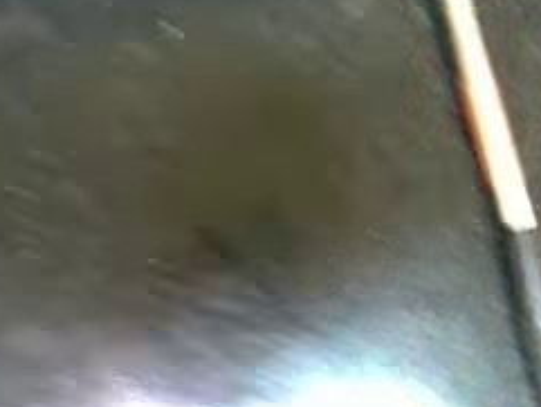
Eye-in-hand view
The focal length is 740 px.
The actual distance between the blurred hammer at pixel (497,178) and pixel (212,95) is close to 3.9 in.
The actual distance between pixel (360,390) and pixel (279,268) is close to 1.9 in.
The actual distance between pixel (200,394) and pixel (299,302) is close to 1.7 in.
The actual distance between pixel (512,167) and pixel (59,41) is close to 6.0 in.
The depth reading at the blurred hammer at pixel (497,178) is 9.8 in.
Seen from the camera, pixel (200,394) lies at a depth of 9.5 in.
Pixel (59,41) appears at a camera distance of 9.8 in.
